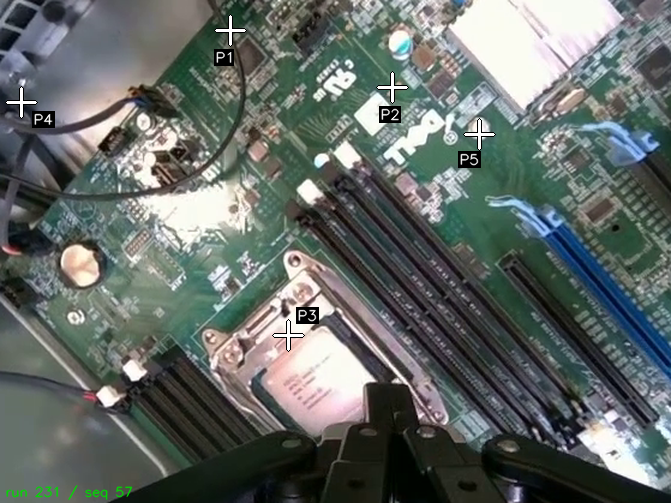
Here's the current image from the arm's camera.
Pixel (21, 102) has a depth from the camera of 23.4 cm.
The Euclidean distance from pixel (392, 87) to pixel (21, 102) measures 18.1 cm.
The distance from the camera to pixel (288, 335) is 20.7 cm.
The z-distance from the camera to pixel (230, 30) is 19.7 cm.
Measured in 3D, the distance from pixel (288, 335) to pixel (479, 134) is 11.5 cm.
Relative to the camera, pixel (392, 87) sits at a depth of 18.9 cm.
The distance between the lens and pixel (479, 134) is 18.4 cm.
